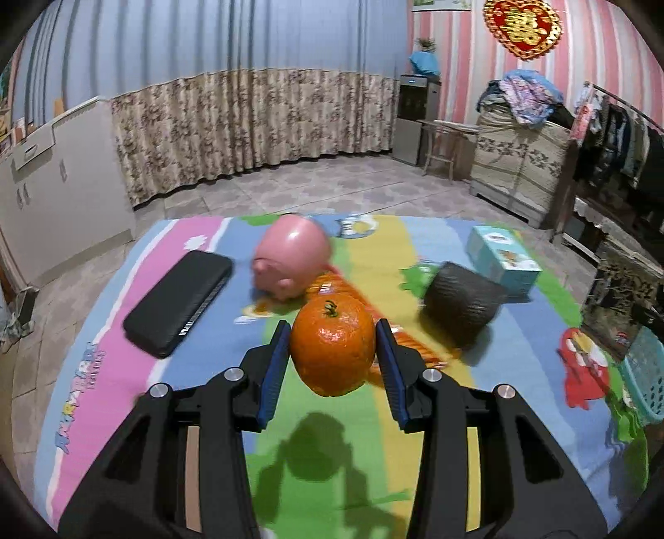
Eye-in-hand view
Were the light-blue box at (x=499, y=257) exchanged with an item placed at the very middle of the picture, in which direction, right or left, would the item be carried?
right
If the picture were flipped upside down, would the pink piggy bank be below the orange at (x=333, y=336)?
yes
